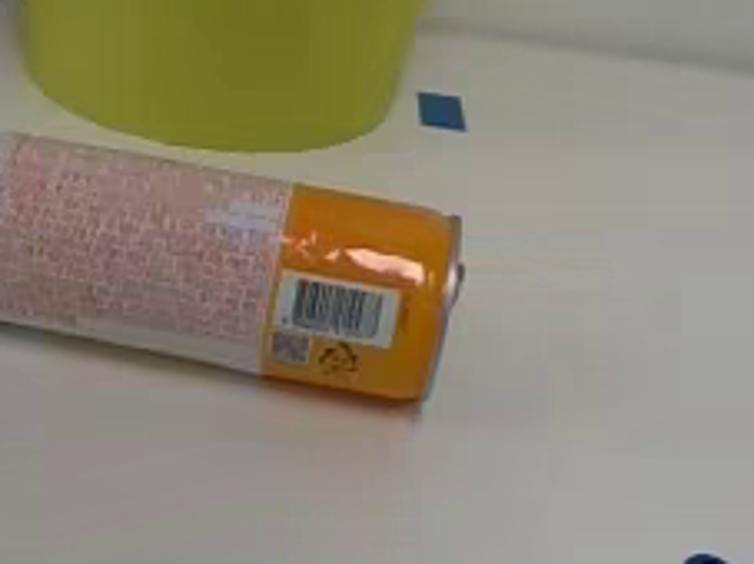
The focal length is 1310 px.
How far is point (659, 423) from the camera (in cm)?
36.9
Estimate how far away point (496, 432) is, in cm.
35.5
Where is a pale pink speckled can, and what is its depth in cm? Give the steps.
Pixel: (207, 263)
Opposite edges: (182, 363), (221, 171)
Size in pixels = sqrt((221 - 182)^2 + (363 - 171)^2) = 196 px
Actual size ≈ 5.3 cm
Depth = focal length * actual size / size in pixels = 1310 * 5.3 / 196 = 35.4 cm
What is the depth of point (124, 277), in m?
0.340
